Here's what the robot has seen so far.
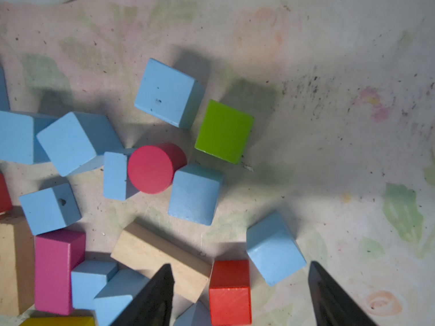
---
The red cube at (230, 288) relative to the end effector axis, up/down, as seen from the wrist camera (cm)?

down 4.7

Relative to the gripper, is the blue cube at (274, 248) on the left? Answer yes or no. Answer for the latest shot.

No.

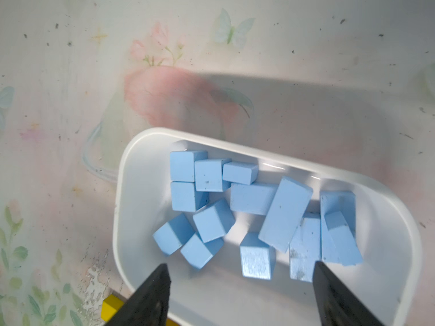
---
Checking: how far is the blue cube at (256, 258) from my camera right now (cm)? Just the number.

18.9

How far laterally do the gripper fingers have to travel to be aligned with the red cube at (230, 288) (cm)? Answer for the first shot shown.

left 0.5

